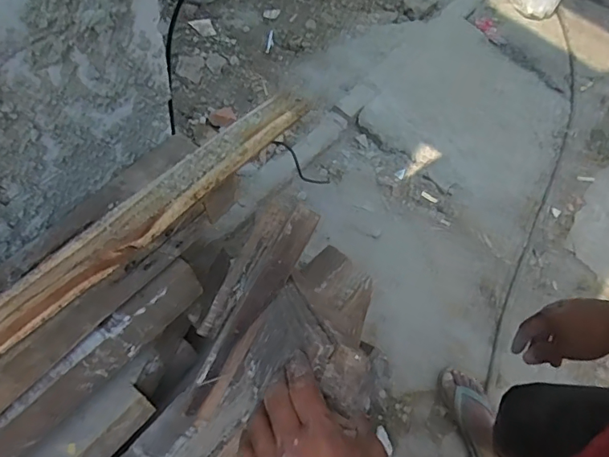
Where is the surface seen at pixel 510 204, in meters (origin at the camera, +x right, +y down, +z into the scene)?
(0.712, -0.082, 1.697)

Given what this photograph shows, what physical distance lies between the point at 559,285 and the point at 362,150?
787mm

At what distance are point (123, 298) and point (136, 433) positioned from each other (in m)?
0.293

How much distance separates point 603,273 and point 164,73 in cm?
156.3

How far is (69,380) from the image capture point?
70.4 centimetres

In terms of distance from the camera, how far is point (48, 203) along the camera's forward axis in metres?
0.704

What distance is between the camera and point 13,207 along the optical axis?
64.9 centimetres

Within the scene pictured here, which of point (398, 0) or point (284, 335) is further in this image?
point (398, 0)

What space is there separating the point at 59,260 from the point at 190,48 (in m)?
1.432

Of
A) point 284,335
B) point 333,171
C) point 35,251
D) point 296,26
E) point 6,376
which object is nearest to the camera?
point 284,335

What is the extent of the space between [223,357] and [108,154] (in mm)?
349

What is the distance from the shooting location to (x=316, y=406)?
0.359 m

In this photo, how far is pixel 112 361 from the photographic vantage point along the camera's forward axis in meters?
0.742

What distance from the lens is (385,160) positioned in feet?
5.642

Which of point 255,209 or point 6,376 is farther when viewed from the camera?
point 255,209

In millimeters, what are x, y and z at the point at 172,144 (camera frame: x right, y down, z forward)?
(-221, -140, 821)

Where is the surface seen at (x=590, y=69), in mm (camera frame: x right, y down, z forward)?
(1139, -631, 1953)

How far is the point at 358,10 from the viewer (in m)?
2.008

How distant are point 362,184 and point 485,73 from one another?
665mm

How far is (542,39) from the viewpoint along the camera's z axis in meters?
2.014

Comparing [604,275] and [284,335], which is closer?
[284,335]

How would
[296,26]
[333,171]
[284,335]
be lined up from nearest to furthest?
[284,335]
[333,171]
[296,26]

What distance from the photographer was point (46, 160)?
642mm
